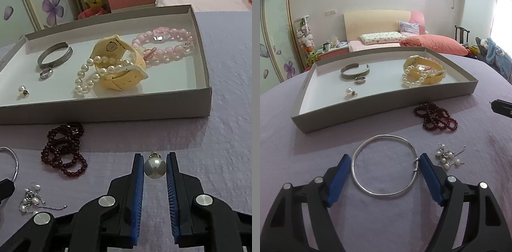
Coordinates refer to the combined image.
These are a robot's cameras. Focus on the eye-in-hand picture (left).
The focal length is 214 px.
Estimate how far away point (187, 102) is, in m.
0.178
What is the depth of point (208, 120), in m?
0.192
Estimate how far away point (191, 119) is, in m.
0.195
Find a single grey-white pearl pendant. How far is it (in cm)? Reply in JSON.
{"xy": [154, 167], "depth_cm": 11.7}
